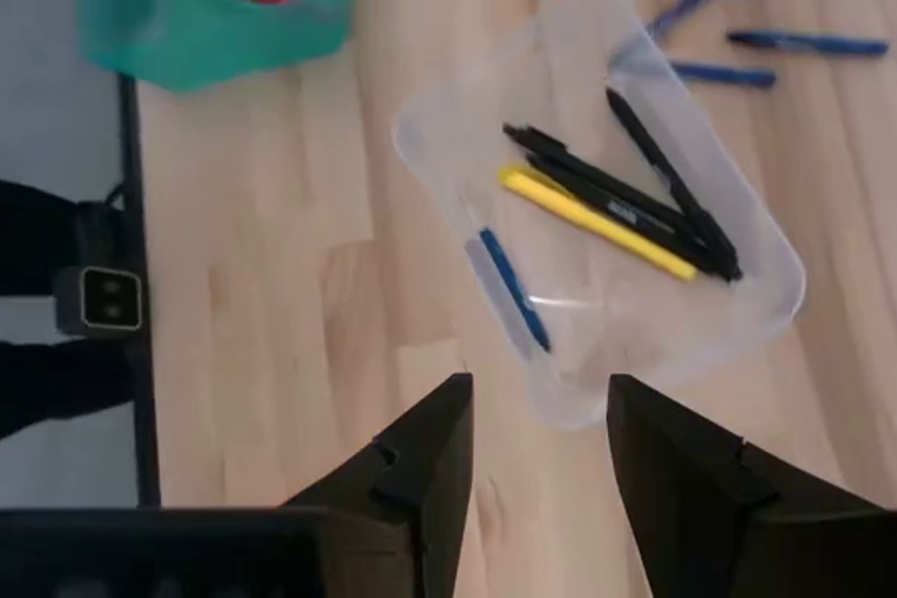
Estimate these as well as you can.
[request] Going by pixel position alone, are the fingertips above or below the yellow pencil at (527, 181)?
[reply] below
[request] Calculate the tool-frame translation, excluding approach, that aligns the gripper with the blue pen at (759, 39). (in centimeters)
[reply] right by 15.0 centimeters and up by 9.1 centimeters
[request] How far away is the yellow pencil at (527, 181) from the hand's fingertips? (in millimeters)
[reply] ~250 millimeters
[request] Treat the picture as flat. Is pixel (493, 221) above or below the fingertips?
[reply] above
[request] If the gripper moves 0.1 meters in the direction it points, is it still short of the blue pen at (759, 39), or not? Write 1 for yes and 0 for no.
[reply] 1
